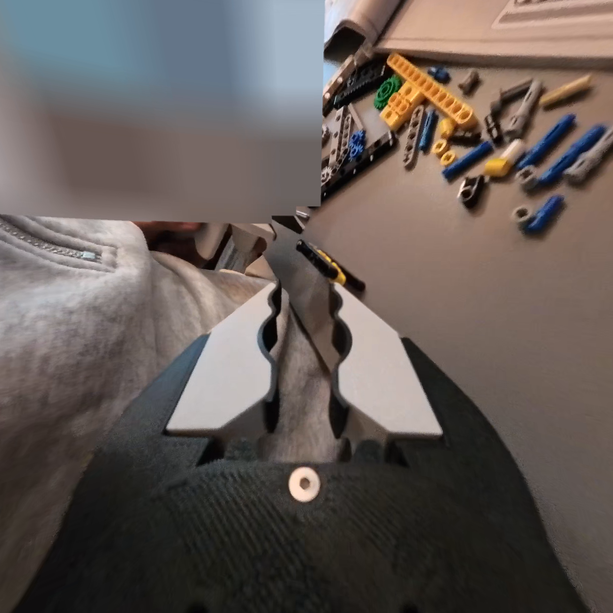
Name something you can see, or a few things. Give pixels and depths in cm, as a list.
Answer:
- assembly (328, 265): 16.7 cm

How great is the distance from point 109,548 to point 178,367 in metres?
0.044

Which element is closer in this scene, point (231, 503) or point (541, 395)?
point (231, 503)

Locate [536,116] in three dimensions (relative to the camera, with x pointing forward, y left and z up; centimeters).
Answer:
(12.1, -10.8, 8.9)

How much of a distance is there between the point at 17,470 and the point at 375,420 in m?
0.152

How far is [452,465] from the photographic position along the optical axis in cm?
5.6

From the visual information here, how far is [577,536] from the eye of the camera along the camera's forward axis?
88 mm

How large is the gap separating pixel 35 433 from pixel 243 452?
0.121 meters

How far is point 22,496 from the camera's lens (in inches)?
4.34

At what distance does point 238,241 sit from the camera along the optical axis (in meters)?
0.244

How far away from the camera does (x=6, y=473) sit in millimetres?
107

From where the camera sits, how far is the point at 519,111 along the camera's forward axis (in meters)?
0.121

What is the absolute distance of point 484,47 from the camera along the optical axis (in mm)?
139

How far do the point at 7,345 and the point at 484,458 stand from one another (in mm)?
185

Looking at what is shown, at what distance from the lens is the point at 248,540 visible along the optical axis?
0.141 feet

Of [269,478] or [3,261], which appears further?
[3,261]

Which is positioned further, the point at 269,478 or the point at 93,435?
the point at 93,435

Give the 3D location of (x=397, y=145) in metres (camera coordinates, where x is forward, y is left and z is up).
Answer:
(0.179, -0.063, 0.112)
